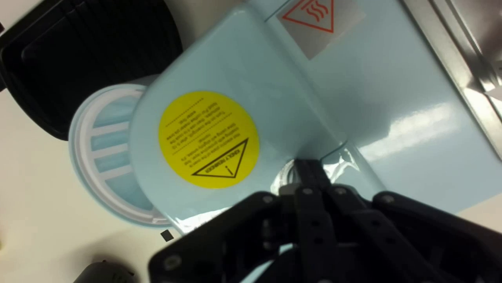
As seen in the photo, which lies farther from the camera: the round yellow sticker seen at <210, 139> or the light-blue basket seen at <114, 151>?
the light-blue basket

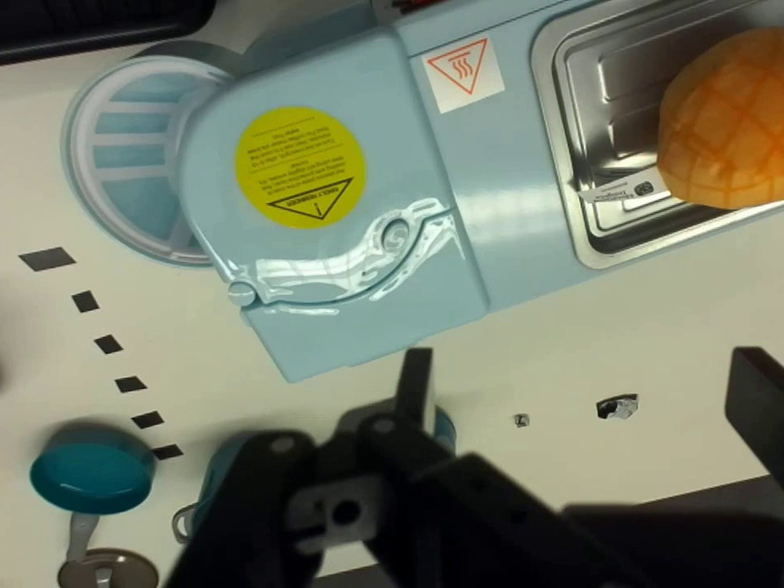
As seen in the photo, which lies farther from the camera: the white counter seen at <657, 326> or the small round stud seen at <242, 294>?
the white counter

